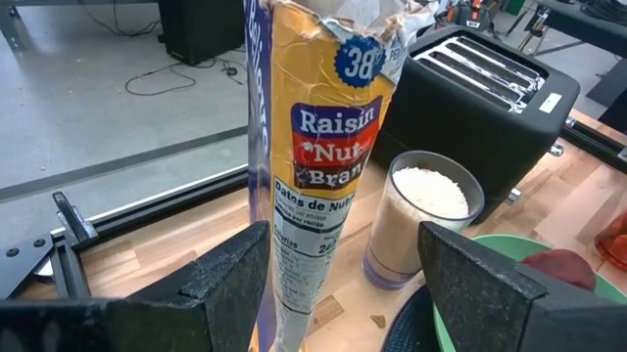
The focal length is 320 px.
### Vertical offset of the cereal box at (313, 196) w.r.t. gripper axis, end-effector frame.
Shift 1.5 cm up to line up.

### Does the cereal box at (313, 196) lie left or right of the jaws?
left

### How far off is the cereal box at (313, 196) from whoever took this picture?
It's roughly 10.3 cm from the lens.

